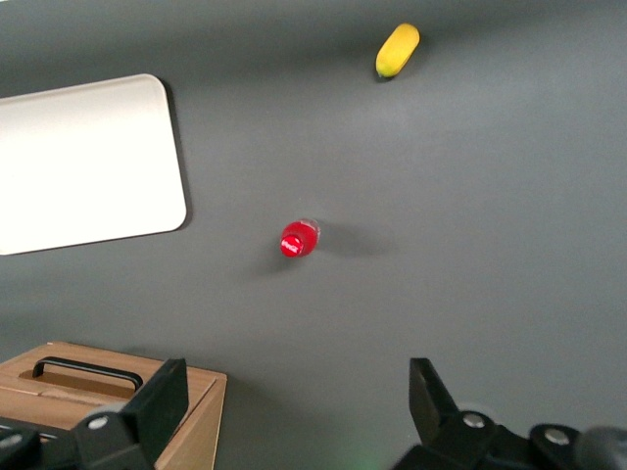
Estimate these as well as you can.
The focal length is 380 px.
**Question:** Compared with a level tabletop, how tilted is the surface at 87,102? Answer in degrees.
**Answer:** about 1 deg

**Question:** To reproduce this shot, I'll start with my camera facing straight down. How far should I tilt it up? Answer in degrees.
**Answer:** about 6 deg

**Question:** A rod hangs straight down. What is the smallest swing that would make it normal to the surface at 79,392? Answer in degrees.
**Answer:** about 79 deg

